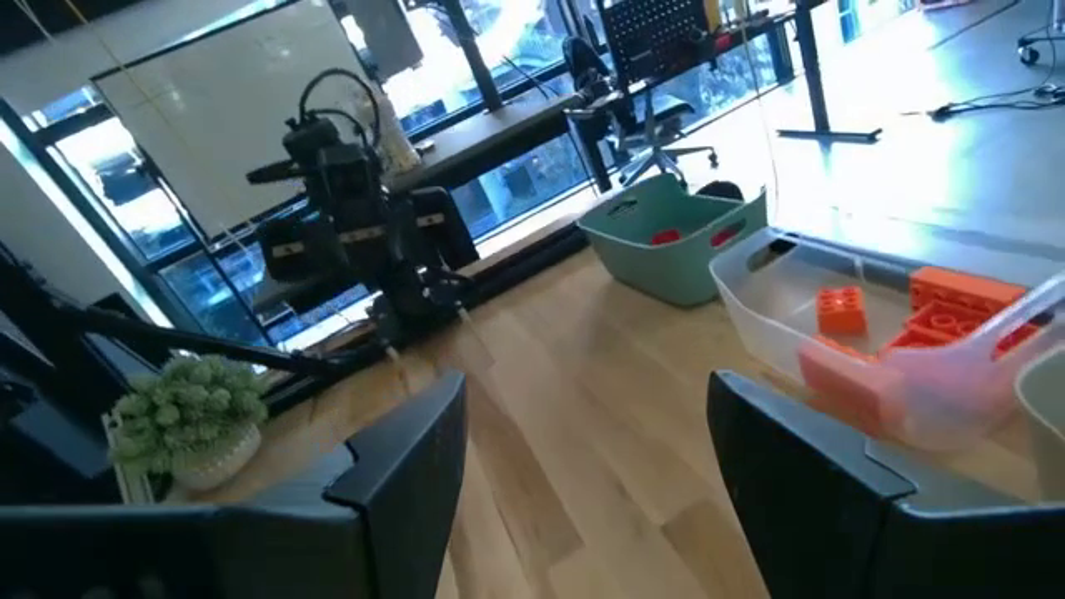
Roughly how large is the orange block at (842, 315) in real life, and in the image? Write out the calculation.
Real size ≈ 3.7 cm
Opposite edges: (842, 288), (842, 335)
Size in pixels = 335 − 288 = 47 px
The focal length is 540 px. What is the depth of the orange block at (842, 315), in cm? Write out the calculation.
Depth = focal length × real size ÷ size in pixels = 540 × 3.7 ÷ 47 = 42.5 cm
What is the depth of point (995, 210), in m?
1.96
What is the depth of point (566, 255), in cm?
79.3
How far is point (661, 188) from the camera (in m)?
0.68
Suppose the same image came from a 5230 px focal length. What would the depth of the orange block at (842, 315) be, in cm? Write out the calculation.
Depth = focal length × real size ÷ size in pixels = 5230 × 3.7 ÷ 47 = 411.7 cm
